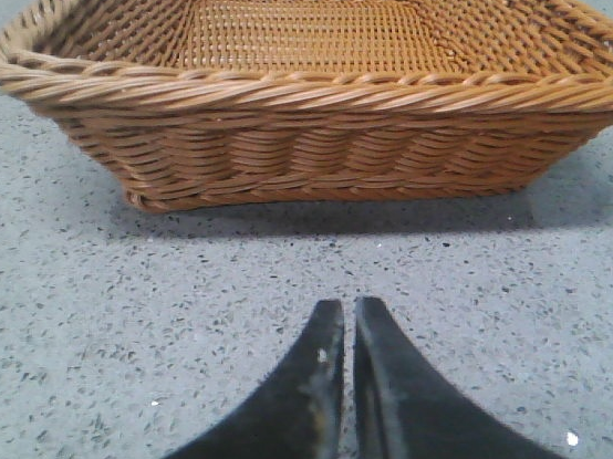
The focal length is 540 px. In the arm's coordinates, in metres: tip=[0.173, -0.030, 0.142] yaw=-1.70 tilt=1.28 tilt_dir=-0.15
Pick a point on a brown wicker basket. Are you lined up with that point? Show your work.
Brown wicker basket: at (325, 148)
Spot straight below the gripper: (331, 457)
Gap right in the picture ≈ -0.007 m
Gap up in the picture ≈ 0.093 m
Picture right, in the arm's axes = (cos(yaw), sin(yaw)) = (cos(-1.70), sin(-1.70)) = (-0.129, -0.992)
Picture up, in the arm's axes = (-sin(yaw), cos(yaw)) = (0.992, -0.129)
Move = gap right × picture right + gap up × picture up = -0.007 × (-0.129, -0.992) + 0.093 × (0.992, -0.129) = (0.093, -0.005) m
New position = tip + move = (0.173, -0.030) + (0.093, -0.005) = (0.266, -0.035) m
Length of the move = √(0.093² + (-0.005)²) = 0.093 m
Lined up (within 0.02 m)? 0.093 ≥ 0.02, so no
